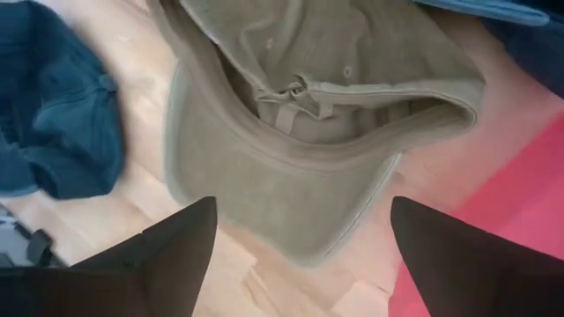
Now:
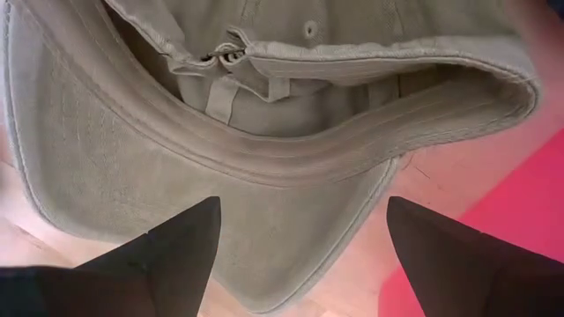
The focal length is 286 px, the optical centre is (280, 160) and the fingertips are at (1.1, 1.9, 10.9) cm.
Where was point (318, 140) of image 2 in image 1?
[351, 144]
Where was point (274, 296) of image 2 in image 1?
[317, 254]
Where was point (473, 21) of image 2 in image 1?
[453, 68]
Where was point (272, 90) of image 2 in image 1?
[321, 111]
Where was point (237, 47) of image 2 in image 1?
[301, 85]
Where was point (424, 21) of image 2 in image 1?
[421, 68]
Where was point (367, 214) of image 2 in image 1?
[379, 192]
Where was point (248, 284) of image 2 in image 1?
[298, 249]
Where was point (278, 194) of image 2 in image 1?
[323, 182]
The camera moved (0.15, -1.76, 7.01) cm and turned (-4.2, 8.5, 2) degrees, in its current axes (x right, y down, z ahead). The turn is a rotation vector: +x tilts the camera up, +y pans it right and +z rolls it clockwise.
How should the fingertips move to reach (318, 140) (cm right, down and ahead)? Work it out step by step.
Match in image 1: (351, 144)
Lens distortion: small
Without the rotation = (351, 144) rotated by (4.2, -8.5, -2) degrees = (307, 122)
Parallax in y = 122 - 140 = -18 px
Pixels from centre = 122 - 160 = -38 px
Depth = (focal length · move down - pixels from centre · move ahead) / parallax = (286 · (-1.76) - (-38) · 7.01) / (-18) = (-503.36 - (-266.38)) / (-18) = -236.98 / (-18) = 13.2 cm
Right of the camera = (x - centre x) · depth / focal length = (318 - 280) · 13.2 / 286 = 1.8 cm
Down from the camera = (y - centre y) · depth / focal length = (140 - 160) · 13.2 / 286 = -0.9 cm
From the fingertips = (right, down, depth) - fingertips = (1.8, -0.9, 13.2) - (1.1, 1.9, 10.9) = (0.7, -2.8, 2.3) cm
Between the fingers? no
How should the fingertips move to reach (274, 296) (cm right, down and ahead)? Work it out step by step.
Match in image 1: (317, 254)
Lens distortion: small
Without the rotation = (317, 254) rotated by (4.2, -8.5, -2) degrees = (277, 230)
Parallax in y = 230 - 296 = -66 px
Pixels from centre = 230 - 160 = 70 px
Depth = (focal length · move down - pixels from centre · move ahead) / parallax = (286 · (-1.76) - 70 · 7.01) / (-66) = (-503.36 - 490.7) / (-66) = -994.06 / (-66) = 15.1 cm
Right of the camera = (x - centre x) · depth / focal length = (274 - 280) · 15.1 / 286 = -0.3 cm
Down from the camera = (y - centre y) · depth / focal length = (296 - 160) · 15.1 / 286 = 7.2 cm
From the fingertips = (right, down, depth) - fingertips = (-0.3, 7.2, 15.1) - (1.1, 1.9, 10.9) = (-1.4, 5.3, 4.2) cm
Between the fingers? no
